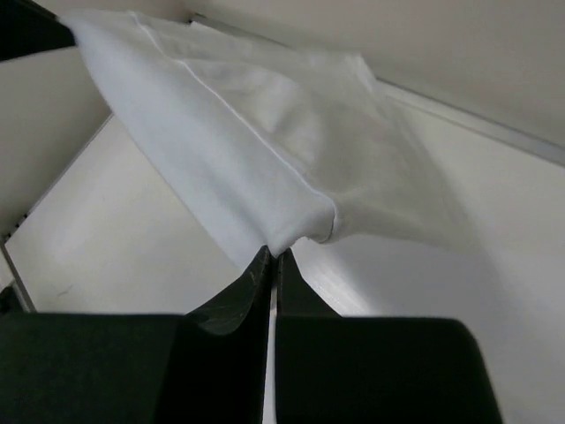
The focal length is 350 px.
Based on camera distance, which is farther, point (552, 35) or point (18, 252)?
point (18, 252)

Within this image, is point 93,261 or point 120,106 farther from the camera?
point 93,261

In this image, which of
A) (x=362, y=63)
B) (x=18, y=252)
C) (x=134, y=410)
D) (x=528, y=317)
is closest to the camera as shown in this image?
(x=134, y=410)

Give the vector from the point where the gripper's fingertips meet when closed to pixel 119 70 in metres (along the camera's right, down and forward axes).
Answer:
(-0.112, -0.115, 0.088)

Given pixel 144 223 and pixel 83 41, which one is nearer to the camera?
pixel 83 41

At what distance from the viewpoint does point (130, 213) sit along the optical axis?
0.668m

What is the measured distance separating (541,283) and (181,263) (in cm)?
50.3

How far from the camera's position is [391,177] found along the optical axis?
461mm

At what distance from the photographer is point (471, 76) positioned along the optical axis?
17.17 inches

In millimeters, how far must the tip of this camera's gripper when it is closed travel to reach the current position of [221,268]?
417

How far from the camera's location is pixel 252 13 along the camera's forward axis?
2.213ft

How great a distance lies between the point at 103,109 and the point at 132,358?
0.990 meters

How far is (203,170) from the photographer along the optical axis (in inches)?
7.79

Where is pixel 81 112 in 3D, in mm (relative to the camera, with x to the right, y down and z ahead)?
(-508, -236, 835)

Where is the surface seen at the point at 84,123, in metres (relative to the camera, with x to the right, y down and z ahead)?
(-0.512, -0.214, 0.852)

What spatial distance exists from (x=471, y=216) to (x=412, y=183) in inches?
3.32

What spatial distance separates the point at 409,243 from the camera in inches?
17.85

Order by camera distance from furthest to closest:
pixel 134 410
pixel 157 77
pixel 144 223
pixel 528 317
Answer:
1. pixel 144 223
2. pixel 528 317
3. pixel 157 77
4. pixel 134 410

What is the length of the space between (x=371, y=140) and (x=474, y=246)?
0.192 m

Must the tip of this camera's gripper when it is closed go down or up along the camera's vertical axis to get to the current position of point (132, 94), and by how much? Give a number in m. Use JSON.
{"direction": "up", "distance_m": 0.096}

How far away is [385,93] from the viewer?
0.547 meters

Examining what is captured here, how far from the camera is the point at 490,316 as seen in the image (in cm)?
39.0

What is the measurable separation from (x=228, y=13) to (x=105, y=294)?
2.034 feet

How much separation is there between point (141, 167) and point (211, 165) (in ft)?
1.885

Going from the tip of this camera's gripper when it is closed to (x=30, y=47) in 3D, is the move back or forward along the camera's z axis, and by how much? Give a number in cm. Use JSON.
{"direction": "forward", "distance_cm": 12.4}

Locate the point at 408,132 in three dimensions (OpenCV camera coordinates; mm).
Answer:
(172, -112, 505)

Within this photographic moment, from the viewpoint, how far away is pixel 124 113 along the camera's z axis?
0.235 metres
